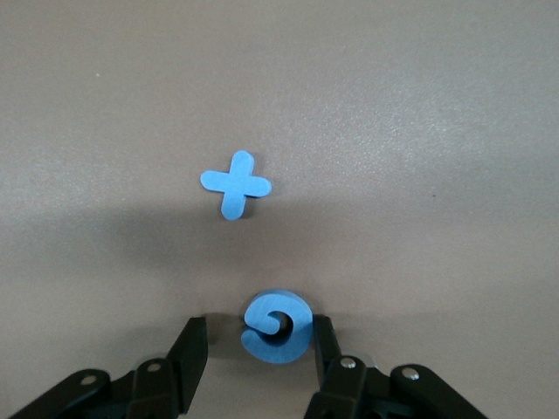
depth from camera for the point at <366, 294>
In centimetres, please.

15.3 cm.

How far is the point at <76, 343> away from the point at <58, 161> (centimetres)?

8.7 cm.

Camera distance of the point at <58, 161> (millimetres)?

155 mm.

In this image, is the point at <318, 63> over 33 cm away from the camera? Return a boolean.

False

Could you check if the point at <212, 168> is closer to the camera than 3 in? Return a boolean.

False

